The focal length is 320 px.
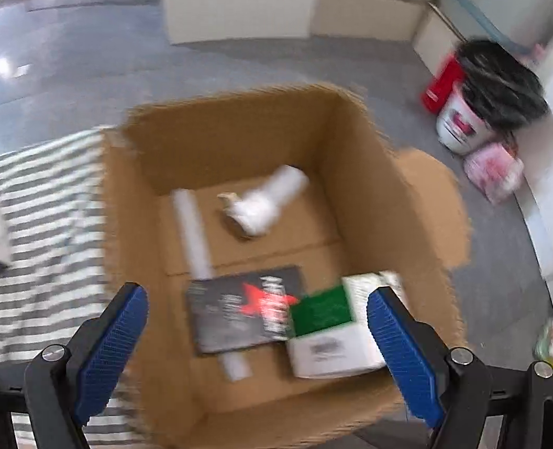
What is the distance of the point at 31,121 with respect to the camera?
0.90 m

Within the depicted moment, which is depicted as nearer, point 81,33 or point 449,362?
point 449,362

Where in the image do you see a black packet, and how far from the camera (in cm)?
(243, 315), 30.7 cm

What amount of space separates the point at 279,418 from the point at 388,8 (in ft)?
4.98

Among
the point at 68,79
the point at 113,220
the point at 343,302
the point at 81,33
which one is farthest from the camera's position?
the point at 81,33

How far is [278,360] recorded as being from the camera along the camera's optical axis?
321 millimetres

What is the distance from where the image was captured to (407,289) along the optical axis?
271 millimetres

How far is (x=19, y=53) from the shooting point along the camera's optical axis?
102.8cm

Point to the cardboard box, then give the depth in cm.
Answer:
[133,216], 26.6 cm

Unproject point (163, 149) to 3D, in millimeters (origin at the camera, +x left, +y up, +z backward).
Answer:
(110, 72, -295)

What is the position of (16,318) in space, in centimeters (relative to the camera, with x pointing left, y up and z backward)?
(27.6, -10.9, -25.3)

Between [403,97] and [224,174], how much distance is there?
110.2 cm

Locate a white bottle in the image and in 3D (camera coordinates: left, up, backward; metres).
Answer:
(269, 200), at (0.007, 0.026, -0.355)

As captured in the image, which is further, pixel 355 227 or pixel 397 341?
pixel 355 227

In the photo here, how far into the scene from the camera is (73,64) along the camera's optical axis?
1.03 meters

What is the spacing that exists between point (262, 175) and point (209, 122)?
4.81 inches

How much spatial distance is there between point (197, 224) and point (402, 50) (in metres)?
1.45

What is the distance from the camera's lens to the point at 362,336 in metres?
0.23

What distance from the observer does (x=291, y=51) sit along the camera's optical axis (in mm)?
1180

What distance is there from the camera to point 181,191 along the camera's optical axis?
36.6cm
